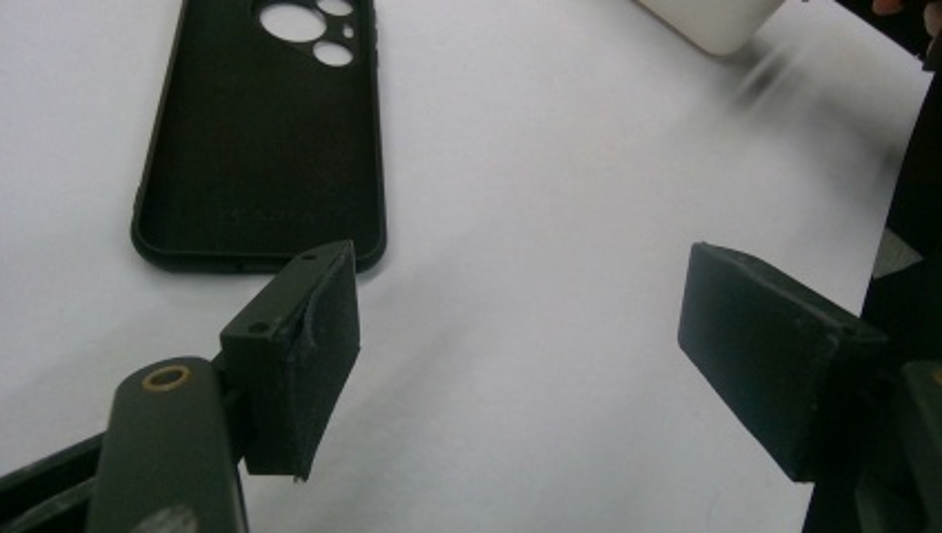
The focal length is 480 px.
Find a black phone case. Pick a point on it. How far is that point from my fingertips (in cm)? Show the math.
Where the fingertips would meet: pixel (514, 294), depth ≈ 11.2 cm
Black phone case: pixel (261, 189), depth ≈ 17.1 cm
Forward = object depth − fingertip depth = 17.1 − 11.2 = 5.9 cm
Right of the fingertips ≈ -8.5 cm
Down from the fingertips ≈ -3.4 cm
Distance = √(forward² + right² + down²) = √(5.9² + (-8.5)² + (-3.4)²) = 10.9 cm
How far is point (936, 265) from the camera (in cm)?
28.0
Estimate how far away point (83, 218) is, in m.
0.149
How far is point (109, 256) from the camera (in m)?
0.146
